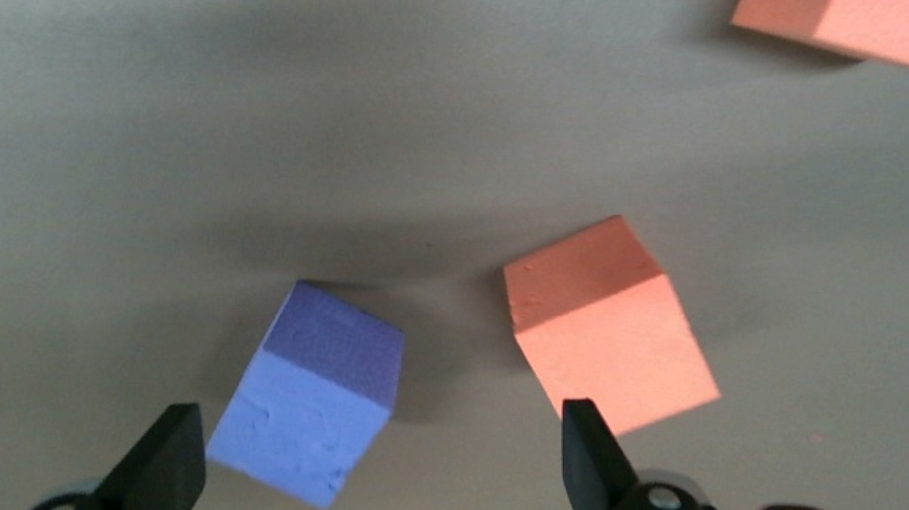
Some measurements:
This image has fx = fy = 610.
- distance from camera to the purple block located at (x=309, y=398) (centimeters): 24.7
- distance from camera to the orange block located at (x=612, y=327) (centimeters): 22.5
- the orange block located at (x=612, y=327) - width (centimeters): 6.0
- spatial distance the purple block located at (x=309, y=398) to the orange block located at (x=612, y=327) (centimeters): 12.3
